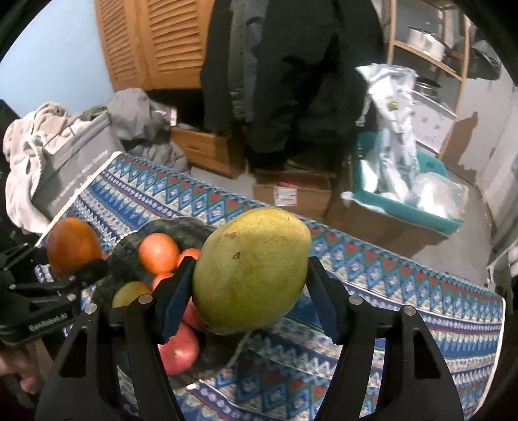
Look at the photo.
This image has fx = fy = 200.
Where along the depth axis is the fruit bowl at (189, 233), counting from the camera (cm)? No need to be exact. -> Approx. 29 centimeters.
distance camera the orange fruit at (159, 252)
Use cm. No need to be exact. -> Approx. 25 centimeters.
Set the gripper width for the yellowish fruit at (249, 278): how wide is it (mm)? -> Approx. 56 millimeters.
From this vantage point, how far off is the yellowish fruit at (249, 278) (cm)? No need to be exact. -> Approx. 8 centimeters.
